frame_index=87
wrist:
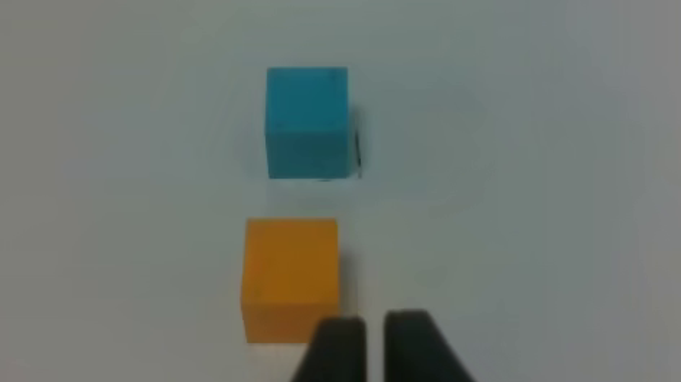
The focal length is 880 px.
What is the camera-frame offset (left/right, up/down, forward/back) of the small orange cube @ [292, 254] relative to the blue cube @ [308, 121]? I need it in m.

Left: 0.005 m, then down: 0.057 m, then back: 0.045 m

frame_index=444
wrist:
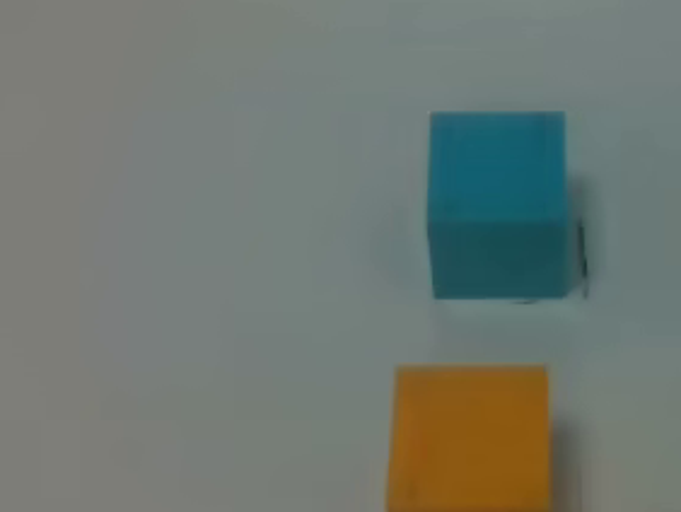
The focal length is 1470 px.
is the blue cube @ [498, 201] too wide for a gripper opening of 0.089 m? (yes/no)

No

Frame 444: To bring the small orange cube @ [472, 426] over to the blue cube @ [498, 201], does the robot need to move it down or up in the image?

Up

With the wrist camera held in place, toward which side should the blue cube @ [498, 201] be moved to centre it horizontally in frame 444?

Left

